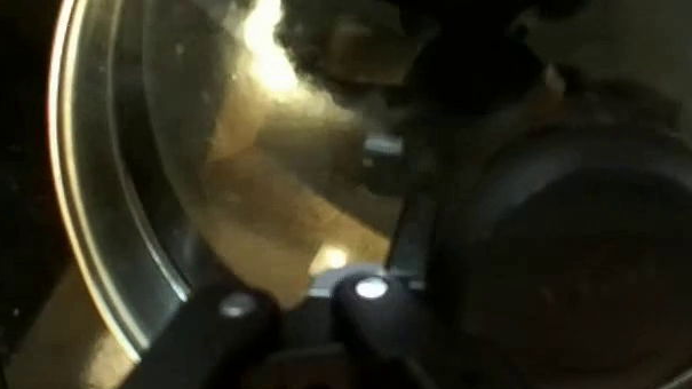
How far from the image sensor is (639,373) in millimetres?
142

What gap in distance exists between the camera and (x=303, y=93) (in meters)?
0.216

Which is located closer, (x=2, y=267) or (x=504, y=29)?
(x=504, y=29)

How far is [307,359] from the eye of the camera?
0.117 m

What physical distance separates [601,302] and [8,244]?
6.39 inches

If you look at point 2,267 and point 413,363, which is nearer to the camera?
point 413,363

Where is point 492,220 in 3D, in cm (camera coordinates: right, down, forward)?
(2.3, 0.4, 13.3)

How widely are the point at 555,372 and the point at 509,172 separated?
0.036 metres

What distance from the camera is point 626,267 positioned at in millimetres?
134

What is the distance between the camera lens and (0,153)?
22.1cm

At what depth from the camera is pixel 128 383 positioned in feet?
0.335

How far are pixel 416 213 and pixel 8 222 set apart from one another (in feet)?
0.416

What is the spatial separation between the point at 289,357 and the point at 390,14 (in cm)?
11.4

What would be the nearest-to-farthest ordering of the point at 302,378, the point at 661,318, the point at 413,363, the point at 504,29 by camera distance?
the point at 413,363, the point at 302,378, the point at 661,318, the point at 504,29

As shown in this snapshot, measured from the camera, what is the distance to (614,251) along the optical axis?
0.438 feet

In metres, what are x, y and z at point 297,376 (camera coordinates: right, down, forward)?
(-0.006, 0.025, 0.117)

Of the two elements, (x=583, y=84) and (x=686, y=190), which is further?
(x=583, y=84)

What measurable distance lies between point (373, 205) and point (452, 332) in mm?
127

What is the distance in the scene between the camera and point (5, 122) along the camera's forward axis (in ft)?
0.714

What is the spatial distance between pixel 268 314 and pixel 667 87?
0.455 feet

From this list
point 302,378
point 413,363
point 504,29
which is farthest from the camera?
point 504,29

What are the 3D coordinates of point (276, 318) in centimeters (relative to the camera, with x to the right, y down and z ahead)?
(-0.9, 1.7, 11.7)

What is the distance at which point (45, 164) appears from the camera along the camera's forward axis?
0.223 m
